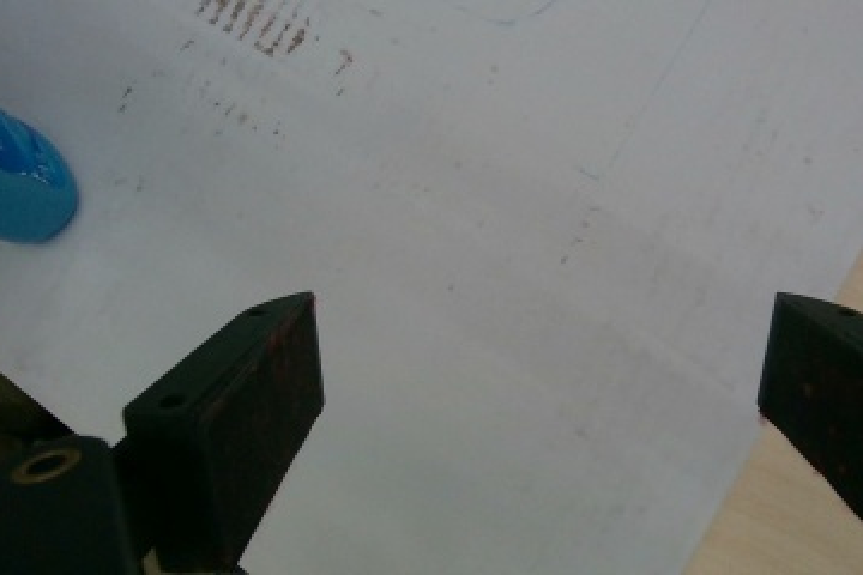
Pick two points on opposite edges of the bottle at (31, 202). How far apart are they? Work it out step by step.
Physical size ~ 5.5 cm
Endpoints: (31, 130), (31, 243)
Apparent size = 243 - 130 = 113 px
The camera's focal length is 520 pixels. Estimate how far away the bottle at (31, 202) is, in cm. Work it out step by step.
Depth = focal length * physical size / apparent size = 520 * 5.5 / 113 = 25.3 cm
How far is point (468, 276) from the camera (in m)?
0.239
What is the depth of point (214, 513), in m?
0.064
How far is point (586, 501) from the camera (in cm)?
21.7
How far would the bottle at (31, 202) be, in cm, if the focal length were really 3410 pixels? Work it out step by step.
Depth = focal length * physical size / apparent size = 3410 * 5.5 / 113 = 166.0 cm
